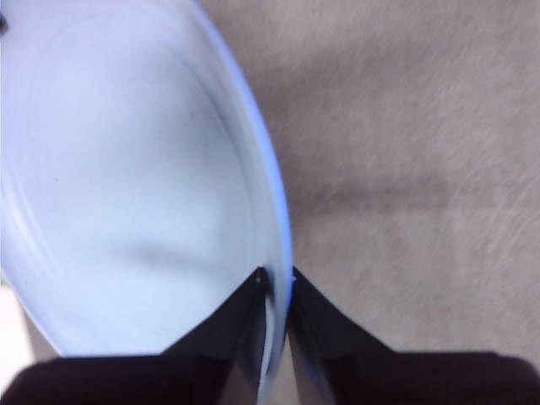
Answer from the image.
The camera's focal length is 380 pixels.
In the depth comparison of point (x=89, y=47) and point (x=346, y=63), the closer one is point (x=89, y=47).
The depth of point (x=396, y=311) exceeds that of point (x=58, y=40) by 13.4 cm.
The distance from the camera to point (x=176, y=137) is 15.9 cm.
